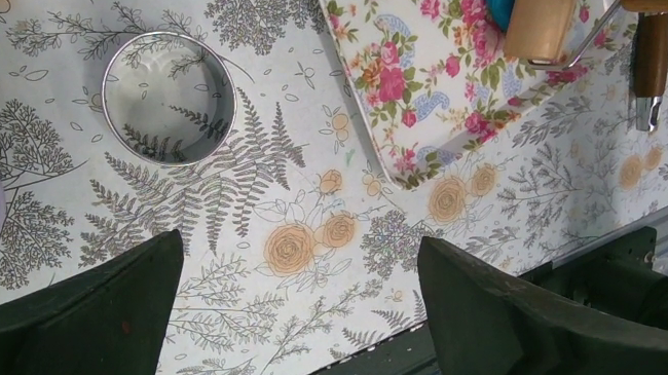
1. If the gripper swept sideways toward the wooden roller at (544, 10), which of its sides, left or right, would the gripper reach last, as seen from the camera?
right
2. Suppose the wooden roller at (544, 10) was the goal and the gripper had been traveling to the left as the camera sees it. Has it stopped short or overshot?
overshot
